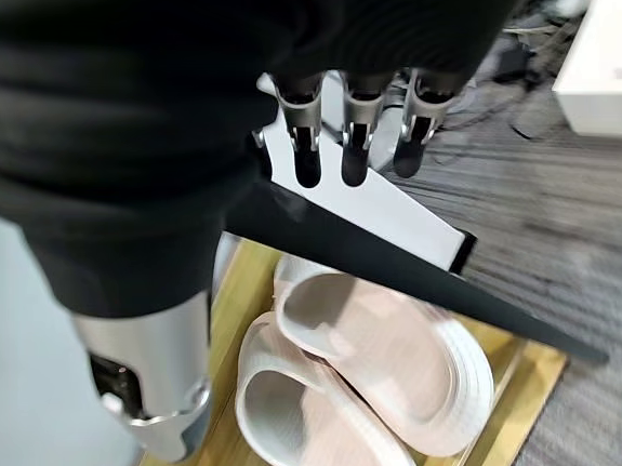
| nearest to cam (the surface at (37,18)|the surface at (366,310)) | surface at (37,18) |
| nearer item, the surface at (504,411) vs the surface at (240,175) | surface at (240,175) |
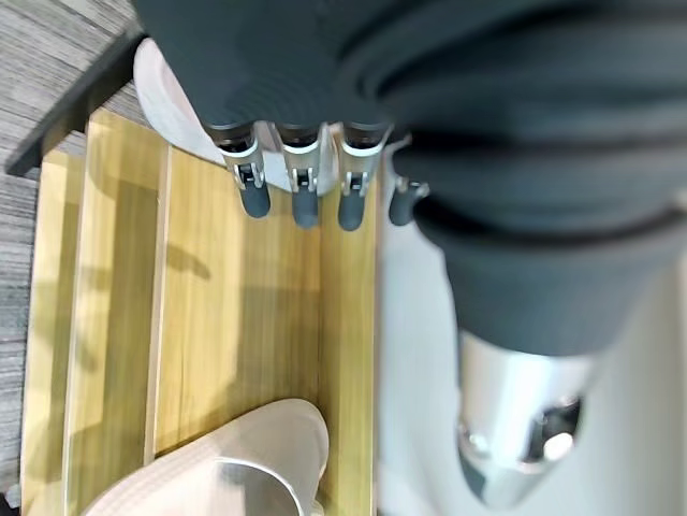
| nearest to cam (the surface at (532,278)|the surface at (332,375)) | surface at (532,278) |
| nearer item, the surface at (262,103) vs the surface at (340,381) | surface at (262,103) |
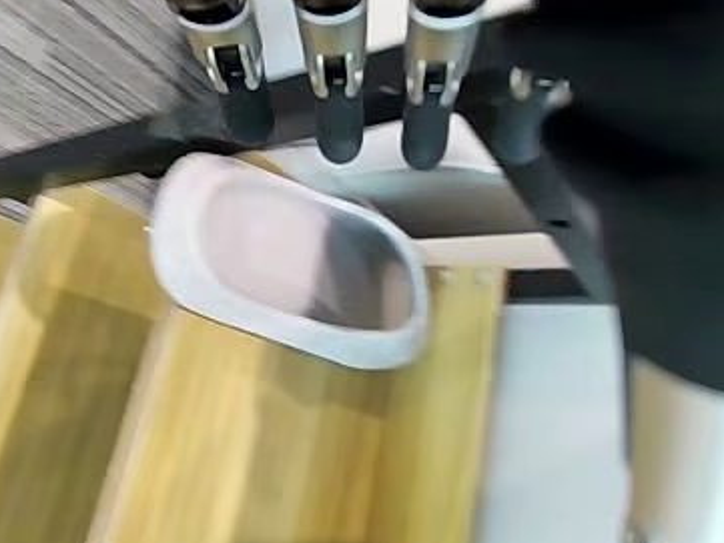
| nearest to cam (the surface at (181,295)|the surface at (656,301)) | surface at (656,301) |
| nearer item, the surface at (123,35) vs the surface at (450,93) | surface at (450,93) |
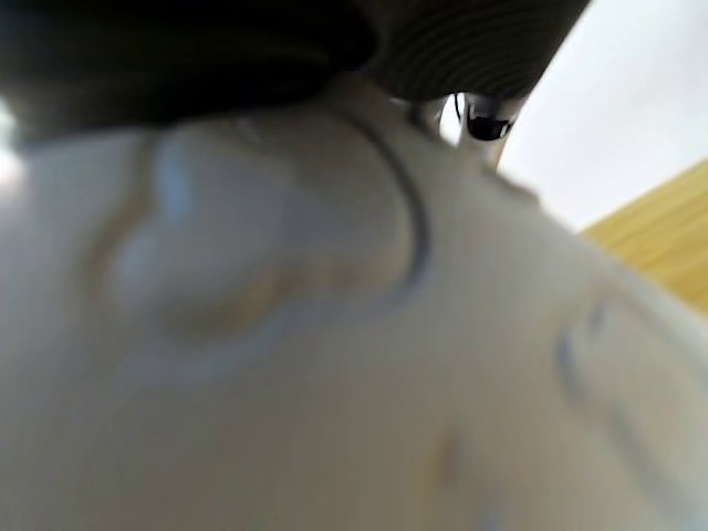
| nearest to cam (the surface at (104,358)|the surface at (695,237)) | surface at (104,358) |
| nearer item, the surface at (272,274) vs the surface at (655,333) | surface at (272,274) |
